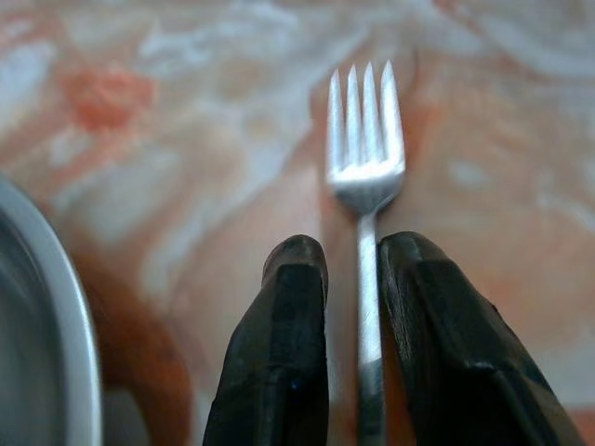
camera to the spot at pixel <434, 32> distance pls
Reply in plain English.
Maybe 0.16m.
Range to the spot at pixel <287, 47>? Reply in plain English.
Somewhere near 0.16m.
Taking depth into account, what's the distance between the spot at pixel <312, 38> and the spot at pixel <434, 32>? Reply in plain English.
Estimated: 0.05m.
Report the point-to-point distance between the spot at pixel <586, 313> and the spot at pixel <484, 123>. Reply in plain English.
Just about 0.07m.
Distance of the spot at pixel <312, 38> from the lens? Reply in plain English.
I'd say 0.16m.
